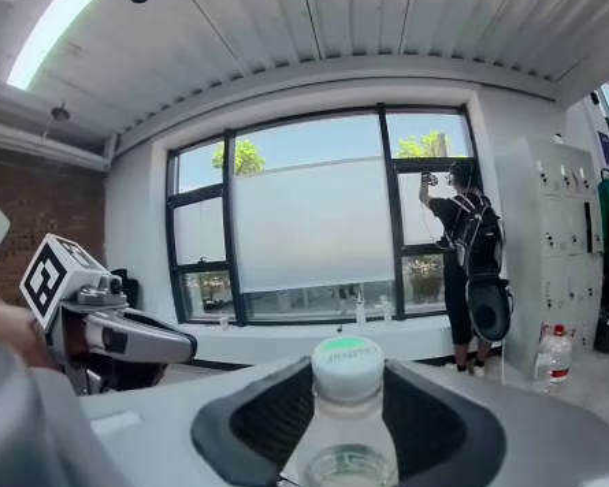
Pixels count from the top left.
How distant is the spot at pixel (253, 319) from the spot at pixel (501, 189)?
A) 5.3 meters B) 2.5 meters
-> B
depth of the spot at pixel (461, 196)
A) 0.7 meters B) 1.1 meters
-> B
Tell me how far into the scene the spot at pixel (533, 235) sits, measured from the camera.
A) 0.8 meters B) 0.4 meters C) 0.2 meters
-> A
